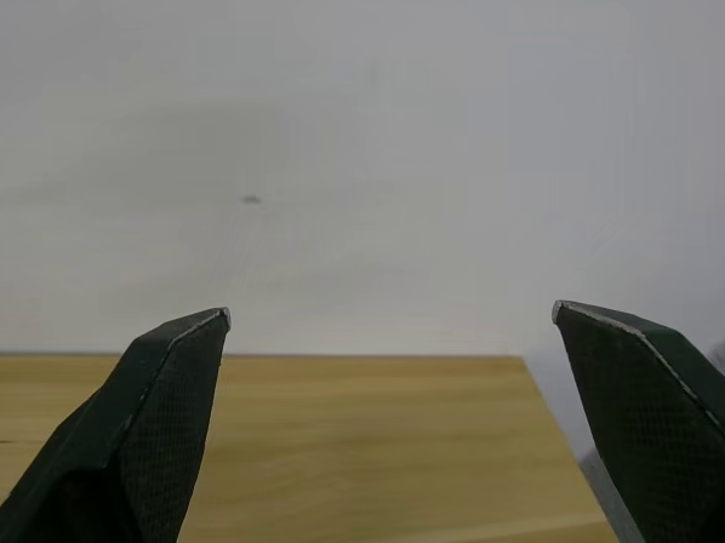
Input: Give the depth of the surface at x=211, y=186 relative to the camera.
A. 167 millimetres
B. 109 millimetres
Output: A. 167 millimetres
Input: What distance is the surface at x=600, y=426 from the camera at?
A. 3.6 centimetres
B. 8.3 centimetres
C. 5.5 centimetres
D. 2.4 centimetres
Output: B. 8.3 centimetres
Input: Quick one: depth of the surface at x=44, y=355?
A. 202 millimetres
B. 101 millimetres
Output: A. 202 millimetres
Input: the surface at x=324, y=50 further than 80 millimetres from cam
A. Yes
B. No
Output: A. Yes
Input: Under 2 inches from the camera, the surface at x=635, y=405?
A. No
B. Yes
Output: A. No
